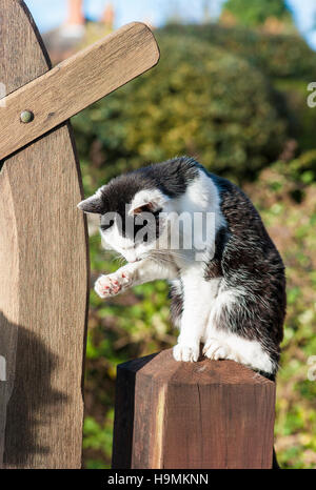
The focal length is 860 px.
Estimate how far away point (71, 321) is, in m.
0.983
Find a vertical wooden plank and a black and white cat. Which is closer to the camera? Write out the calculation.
Vertical wooden plank: pixel (195, 415), depth ≈ 94.9 cm
Black and white cat: pixel (202, 268), depth ≈ 107.3 cm
Comparison: 94.9 < 107.3
Closer: vertical wooden plank
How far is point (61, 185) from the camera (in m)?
0.972
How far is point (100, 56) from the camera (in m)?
0.954
